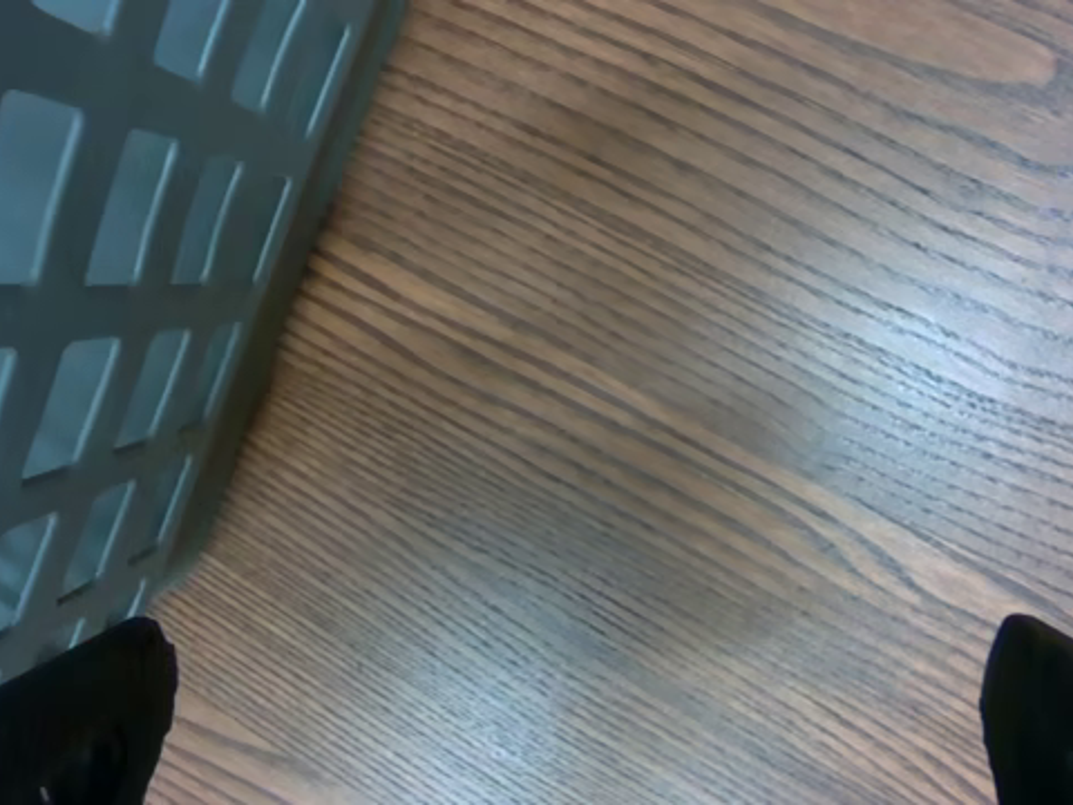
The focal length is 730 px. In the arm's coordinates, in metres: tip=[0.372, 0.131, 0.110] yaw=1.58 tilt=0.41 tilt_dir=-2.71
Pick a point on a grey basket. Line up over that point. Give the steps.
Grey basket: at (97, 144)
Going straight down, the gripper lands at: (626, 486)
Offset right in the image: about -0.070 m
Offset up in the image: about 0.070 m
Image right, in the arm's axes = (cos(yaw), sin(yaw)) = (cos(1.58), sin(1.58)) = (-0.009, 1.000)
Image up, in the arm's axes = (-sin(yaw), cos(yaw)) = (-1.000, -0.009)
Move = offset right * image right + offset up * image up = -0.070 * (-0.009, 1.000) + 0.070 * (-1.000, -0.009) = (-0.069, -0.071) m
New position = tip + move = (0.372, 0.131) + (-0.069, -0.071) = (0.303, 0.060) m
Distance to move = sqrt((-0.069)^2 + (-0.071)^2) = 0.099 m
Lined up before moving (within 0.02 m)? 0.099 >= 0.02, so no
